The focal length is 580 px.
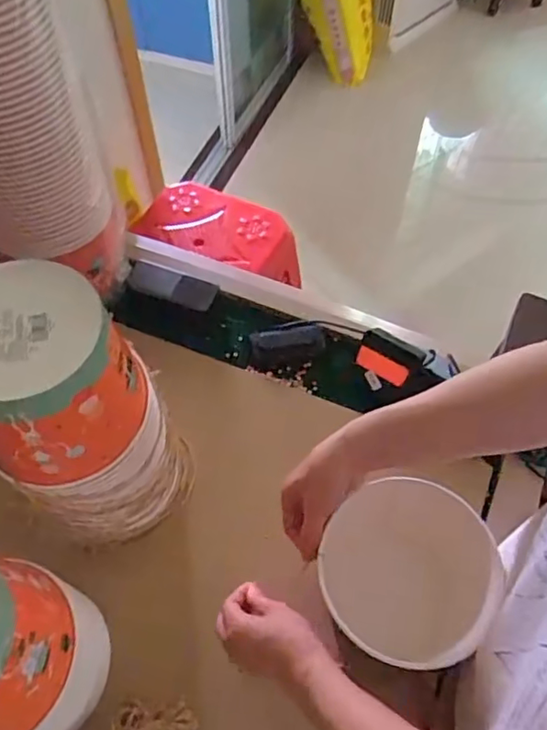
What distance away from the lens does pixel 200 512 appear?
0.679 meters

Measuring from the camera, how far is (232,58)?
226.1 cm

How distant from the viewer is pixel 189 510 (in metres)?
0.677

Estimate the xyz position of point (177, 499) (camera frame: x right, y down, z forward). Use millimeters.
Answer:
(-114, 160, 678)

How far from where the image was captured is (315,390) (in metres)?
0.778

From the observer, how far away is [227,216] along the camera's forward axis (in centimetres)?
115.5

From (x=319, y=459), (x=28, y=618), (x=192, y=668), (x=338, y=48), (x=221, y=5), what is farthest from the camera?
(x=338, y=48)

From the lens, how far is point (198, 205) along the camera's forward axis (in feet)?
3.824

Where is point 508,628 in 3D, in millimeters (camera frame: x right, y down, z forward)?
(178, 200, 439)

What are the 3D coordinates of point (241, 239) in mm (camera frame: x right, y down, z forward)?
(-62, -242, 1127)

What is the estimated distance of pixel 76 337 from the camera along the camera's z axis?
437 mm

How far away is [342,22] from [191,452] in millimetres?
2203

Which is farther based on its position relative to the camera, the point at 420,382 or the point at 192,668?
the point at 420,382

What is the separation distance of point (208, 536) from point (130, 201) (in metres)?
0.738

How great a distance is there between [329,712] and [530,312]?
111.9 centimetres

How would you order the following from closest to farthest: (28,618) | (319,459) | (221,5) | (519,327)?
(28,618)
(319,459)
(519,327)
(221,5)

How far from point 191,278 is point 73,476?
378 mm

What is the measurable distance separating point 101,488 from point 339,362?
1.235 feet

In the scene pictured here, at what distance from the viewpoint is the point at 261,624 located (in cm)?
51.4

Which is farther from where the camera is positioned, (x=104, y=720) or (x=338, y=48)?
(x=338, y=48)

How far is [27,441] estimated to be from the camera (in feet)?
1.461

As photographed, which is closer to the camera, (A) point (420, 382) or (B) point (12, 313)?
(B) point (12, 313)

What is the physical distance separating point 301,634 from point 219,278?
51.4 cm
